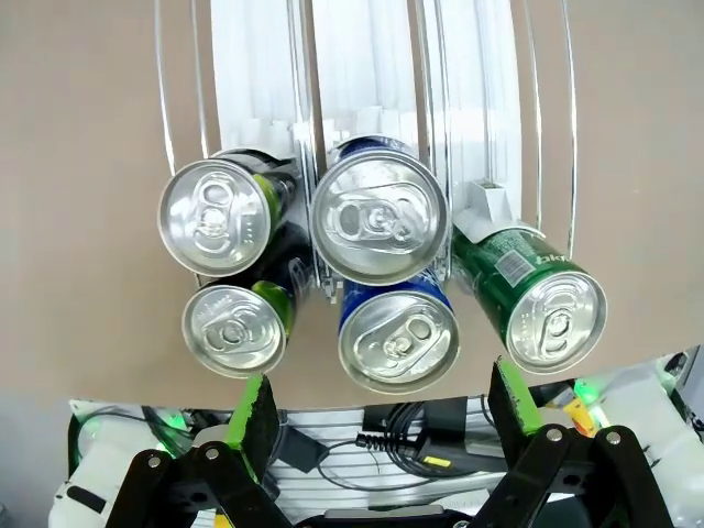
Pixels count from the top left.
Question: Determine whether point x=600, y=268 or point x=158, y=39 is closer to the camera.
Answer: Going with point x=158, y=39.

Question: Range to point x=507, y=106?
Answer: Around 249 mm.

Question: How far away from the viewer does point x=558, y=453 sit?
Answer: Close to 84 mm.

Question: Is point x=474, y=207 more in the foreground than point x=568, y=286? Yes or no?
Answer: No

Question: If I drew a straight line from point x=507, y=106 to point x=600, y=268, how long would it be?
Answer: My estimate is 163 mm.

